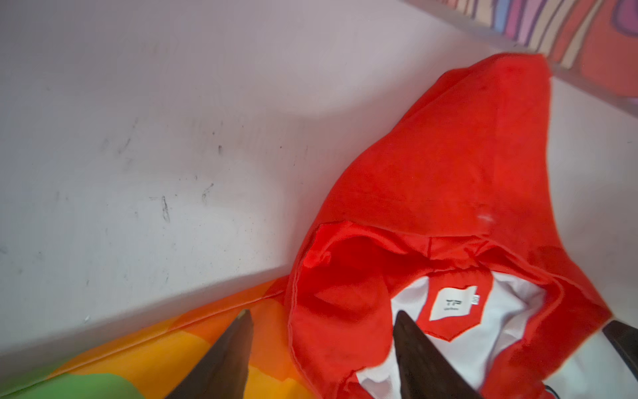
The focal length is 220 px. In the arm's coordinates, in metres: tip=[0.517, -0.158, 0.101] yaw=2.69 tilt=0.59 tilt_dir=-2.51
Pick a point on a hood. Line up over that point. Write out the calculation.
Hood: at (431, 155)
Spot straight below the gripper: (294, 281)
Offset right in the picture ≈ 0.094 m
Offset up in the picture ≈ 0.080 m
Picture right, in the arm's axes = (cos(yaw), sin(yaw)) = (cos(2.69), sin(2.69)) = (-0.900, 0.436)
Picture up, in the arm's axes = (-sin(yaw), cos(yaw)) = (-0.436, -0.900)
Move = offset right × picture right + offset up × picture up = 0.094 × (-0.900, 0.436) + 0.080 × (-0.436, -0.900) = (-0.119, -0.031) m
New position = tip + move = (0.517, -0.158) + (-0.119, -0.031) = (0.398, -0.189) m
Length of the move = √((-0.119)² + (-0.031)²) = 0.123 m
Lined up before the move (within 0.02 m)? 0.123 ≥ 0.02, so no
